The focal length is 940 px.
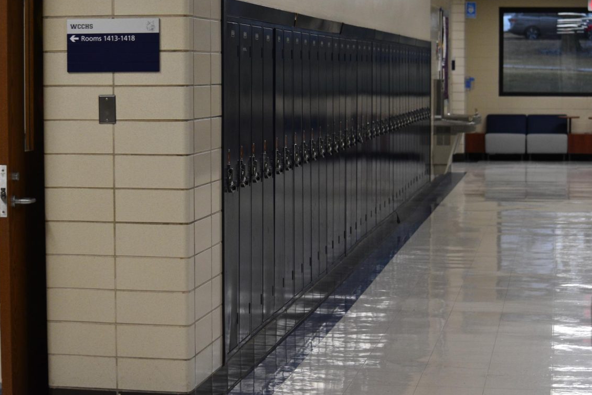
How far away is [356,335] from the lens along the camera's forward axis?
5.43 m

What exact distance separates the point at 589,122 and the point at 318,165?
13.3 metres

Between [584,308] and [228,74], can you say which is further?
[584,308]

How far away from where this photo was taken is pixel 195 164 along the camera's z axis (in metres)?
4.00

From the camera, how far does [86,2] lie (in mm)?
3935

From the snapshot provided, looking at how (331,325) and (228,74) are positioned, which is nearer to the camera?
(228,74)

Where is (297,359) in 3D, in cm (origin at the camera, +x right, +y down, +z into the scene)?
(1, 85, 494)

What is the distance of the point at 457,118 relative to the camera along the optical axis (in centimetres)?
1478

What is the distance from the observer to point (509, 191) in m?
13.0

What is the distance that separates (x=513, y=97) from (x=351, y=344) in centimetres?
1442

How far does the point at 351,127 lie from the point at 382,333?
2.37 metres

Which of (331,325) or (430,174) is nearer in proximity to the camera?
(331,325)

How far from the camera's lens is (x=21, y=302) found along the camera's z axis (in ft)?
13.2

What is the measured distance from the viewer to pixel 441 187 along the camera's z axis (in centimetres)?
1344

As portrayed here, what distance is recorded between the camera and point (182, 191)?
3.90 meters

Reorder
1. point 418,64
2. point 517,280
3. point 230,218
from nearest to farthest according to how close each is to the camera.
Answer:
point 230,218
point 517,280
point 418,64

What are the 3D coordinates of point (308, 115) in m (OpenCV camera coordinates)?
(0.08, -0.53, 6.04)

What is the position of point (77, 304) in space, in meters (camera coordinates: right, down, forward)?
(-0.94, 0.46, 4.06)

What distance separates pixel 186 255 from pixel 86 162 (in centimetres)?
59

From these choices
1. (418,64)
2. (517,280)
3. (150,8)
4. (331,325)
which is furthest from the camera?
(418,64)

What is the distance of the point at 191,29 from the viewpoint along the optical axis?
3917 mm

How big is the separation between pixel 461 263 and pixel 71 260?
438 cm

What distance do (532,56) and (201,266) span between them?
15857 millimetres
